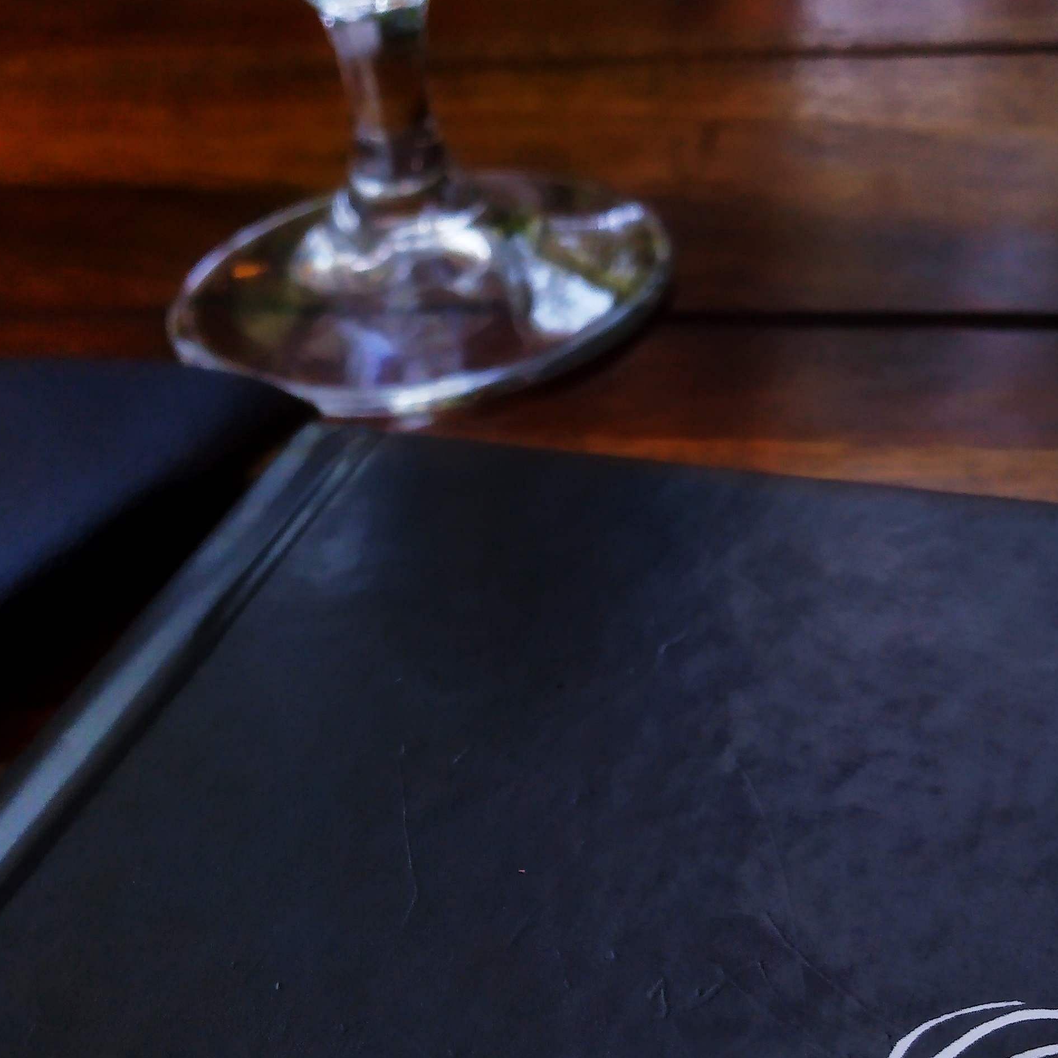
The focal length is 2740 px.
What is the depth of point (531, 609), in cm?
28.4
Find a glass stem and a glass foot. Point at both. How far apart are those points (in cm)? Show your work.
Glass stem: at (386, 97), depth ~ 38.2 cm
Glass foot: at (423, 292), depth ~ 37.8 cm
Offset across the image ~ 2.8 cm
Depth offset = 38.2 - 37.8 = 0.4 cm
Distance = sqrt(offset across the image**2 + depth offset**2) = sqrt(2.8**2 + 0.4**2) = 2.8 cm
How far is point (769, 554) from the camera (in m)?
0.284
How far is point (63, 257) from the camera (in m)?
0.410
